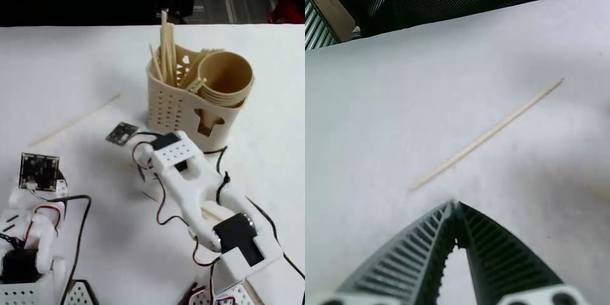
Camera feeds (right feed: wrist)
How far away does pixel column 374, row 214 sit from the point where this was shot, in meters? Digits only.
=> 0.251
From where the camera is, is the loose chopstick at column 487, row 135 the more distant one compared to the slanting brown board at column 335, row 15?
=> No.
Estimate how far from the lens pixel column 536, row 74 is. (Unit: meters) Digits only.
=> 0.310
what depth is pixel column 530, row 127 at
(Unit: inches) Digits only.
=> 10.6
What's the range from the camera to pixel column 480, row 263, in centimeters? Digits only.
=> 9.5
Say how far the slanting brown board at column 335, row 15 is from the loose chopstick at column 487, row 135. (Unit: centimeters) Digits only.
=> 93.6
